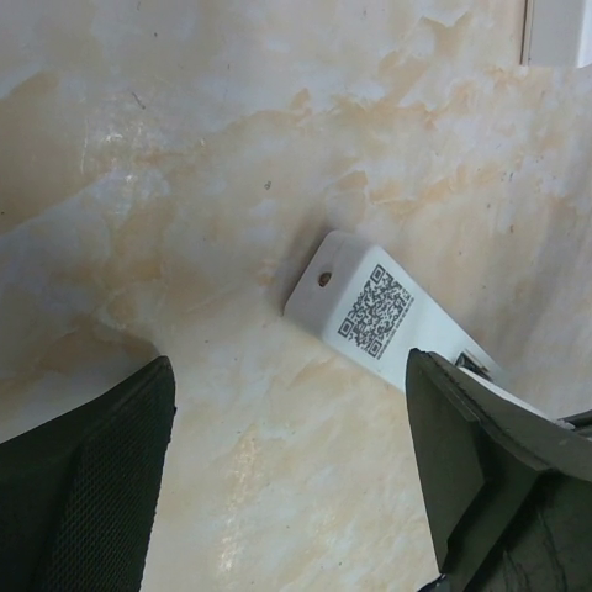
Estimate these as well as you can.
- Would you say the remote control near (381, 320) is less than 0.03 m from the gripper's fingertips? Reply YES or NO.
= NO
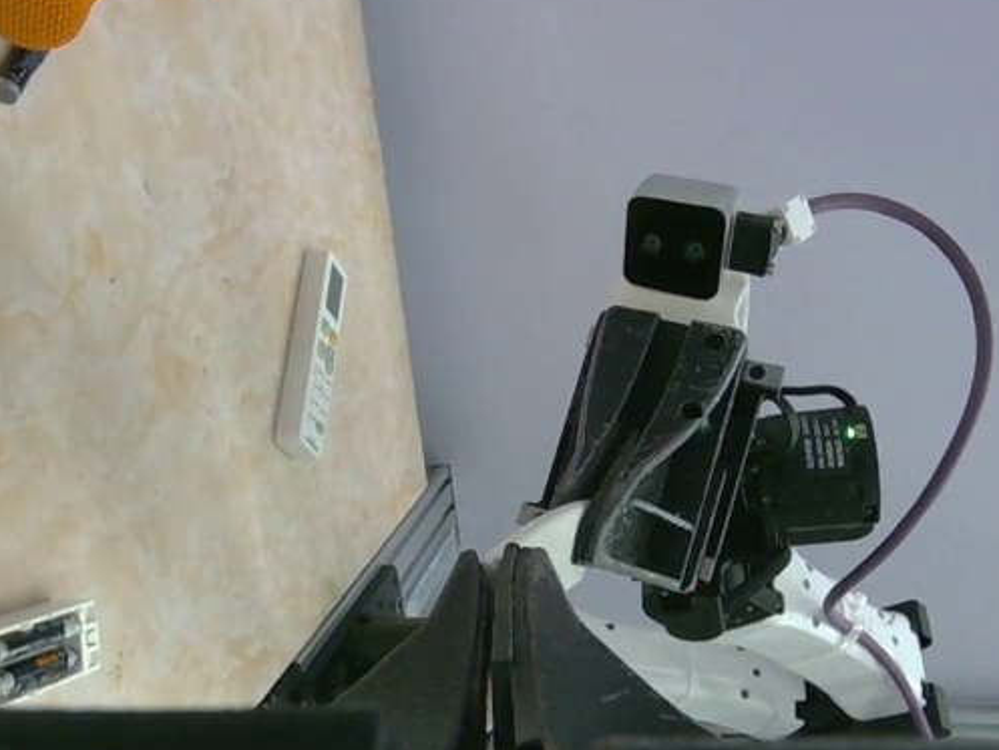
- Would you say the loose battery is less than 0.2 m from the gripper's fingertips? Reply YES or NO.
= NO
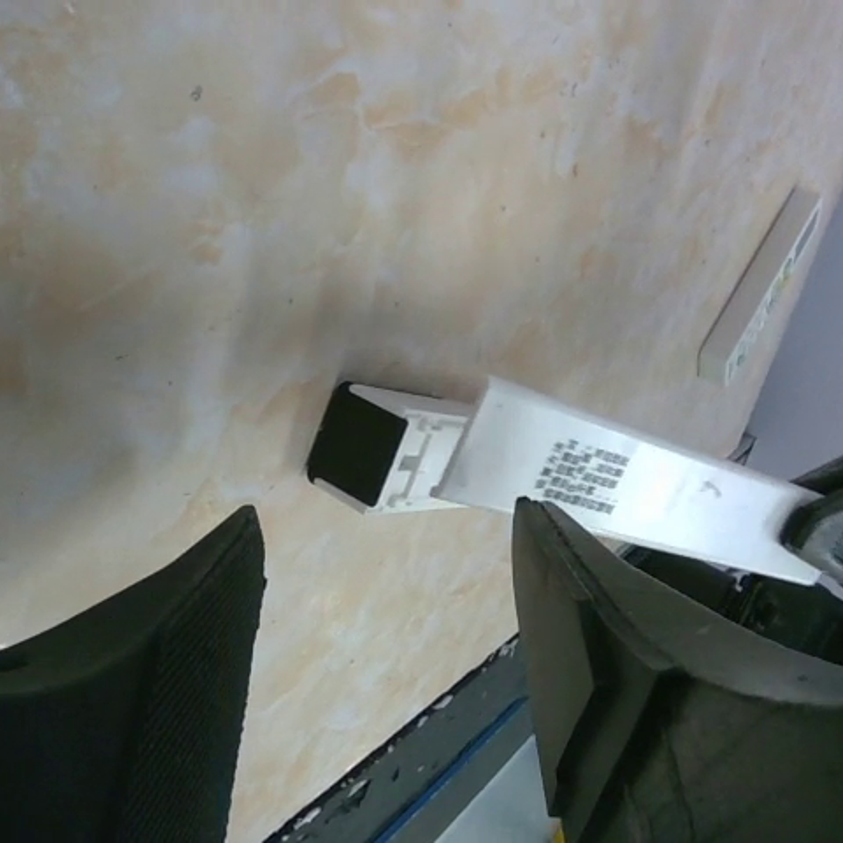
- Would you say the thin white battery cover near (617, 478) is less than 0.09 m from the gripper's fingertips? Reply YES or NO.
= YES
